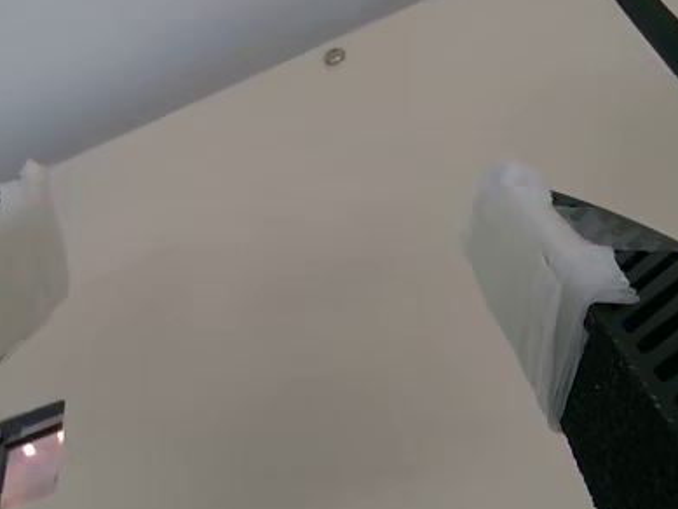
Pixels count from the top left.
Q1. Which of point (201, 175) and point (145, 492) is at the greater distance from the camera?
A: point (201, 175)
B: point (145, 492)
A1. A

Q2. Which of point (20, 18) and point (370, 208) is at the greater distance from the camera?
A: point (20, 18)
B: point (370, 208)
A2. A

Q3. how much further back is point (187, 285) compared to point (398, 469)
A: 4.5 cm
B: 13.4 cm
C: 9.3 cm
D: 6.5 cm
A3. C

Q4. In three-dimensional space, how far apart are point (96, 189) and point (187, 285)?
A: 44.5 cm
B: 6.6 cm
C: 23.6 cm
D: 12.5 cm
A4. D

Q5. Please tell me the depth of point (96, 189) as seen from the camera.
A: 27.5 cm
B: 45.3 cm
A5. B

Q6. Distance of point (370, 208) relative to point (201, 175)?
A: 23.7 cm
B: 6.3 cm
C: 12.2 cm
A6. C

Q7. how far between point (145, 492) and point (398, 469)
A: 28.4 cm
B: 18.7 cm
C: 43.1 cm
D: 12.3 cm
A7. D

